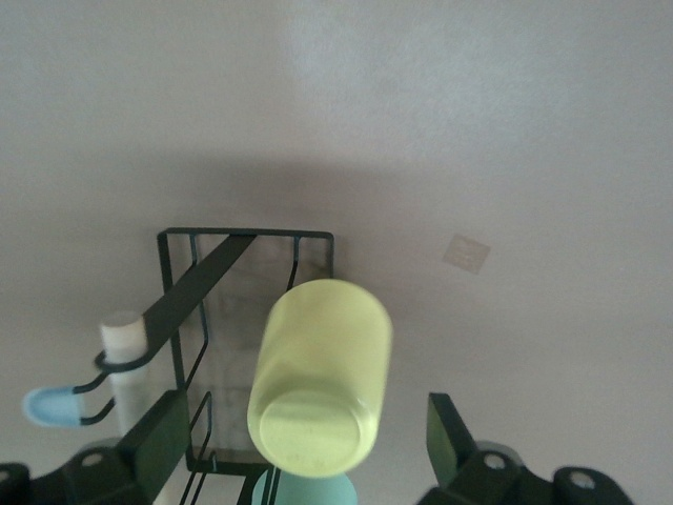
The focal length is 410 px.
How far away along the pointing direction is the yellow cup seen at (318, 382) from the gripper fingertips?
1.4 centimetres

